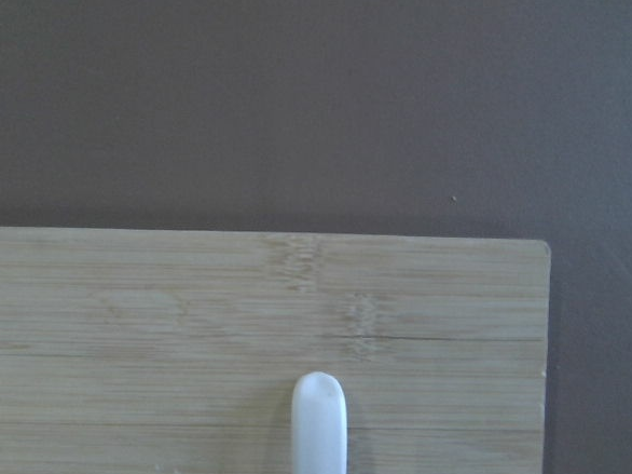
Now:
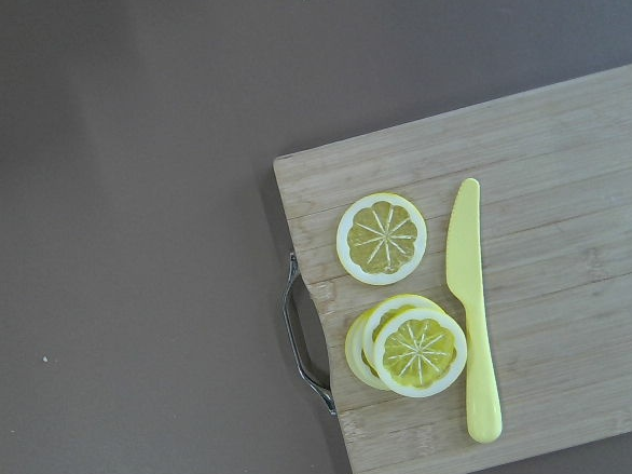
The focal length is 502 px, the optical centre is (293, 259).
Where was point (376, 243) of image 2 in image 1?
out of view
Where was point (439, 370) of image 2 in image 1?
out of view
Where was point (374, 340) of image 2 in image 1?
out of view
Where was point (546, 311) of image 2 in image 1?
out of view
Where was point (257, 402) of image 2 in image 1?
out of view
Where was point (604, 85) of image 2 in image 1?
[207, 259]
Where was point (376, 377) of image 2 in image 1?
out of view
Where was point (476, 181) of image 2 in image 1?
out of view
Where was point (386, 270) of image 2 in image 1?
out of view
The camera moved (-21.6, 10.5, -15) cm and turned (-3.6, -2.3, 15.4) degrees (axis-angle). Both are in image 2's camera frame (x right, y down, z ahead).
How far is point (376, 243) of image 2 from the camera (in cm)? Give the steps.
Same point in image 1: out of view, so can't triangulate
Depth: about 31.8 cm
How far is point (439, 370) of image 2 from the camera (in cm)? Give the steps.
Same point in image 1: out of view, so can't triangulate
Depth: about 31.5 cm
